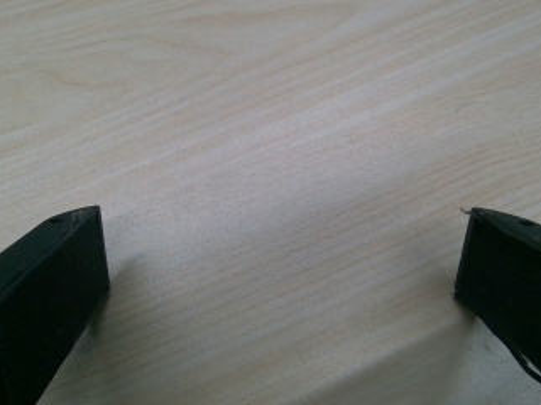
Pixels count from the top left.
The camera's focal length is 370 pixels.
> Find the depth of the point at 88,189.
107 millimeters
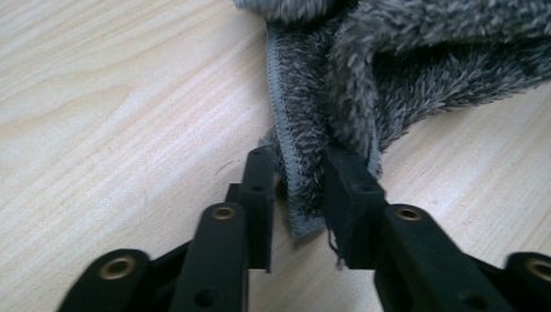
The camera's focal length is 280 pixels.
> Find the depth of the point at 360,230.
70 millimeters
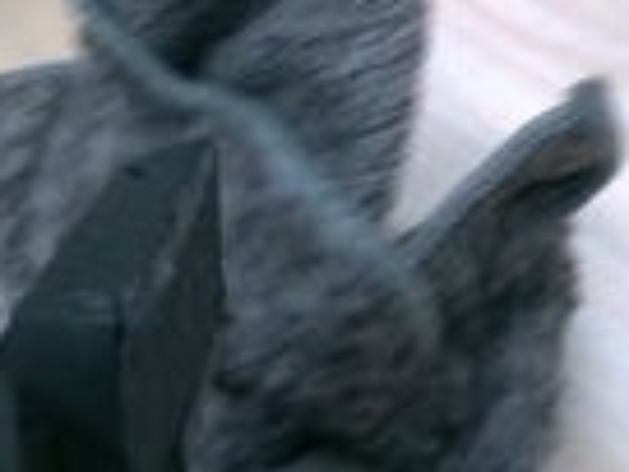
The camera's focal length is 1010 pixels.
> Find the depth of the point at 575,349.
198 millimeters
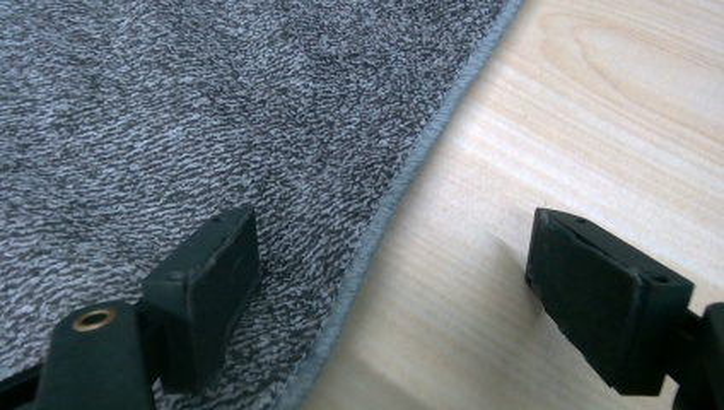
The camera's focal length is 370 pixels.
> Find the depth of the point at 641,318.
61 millimeters
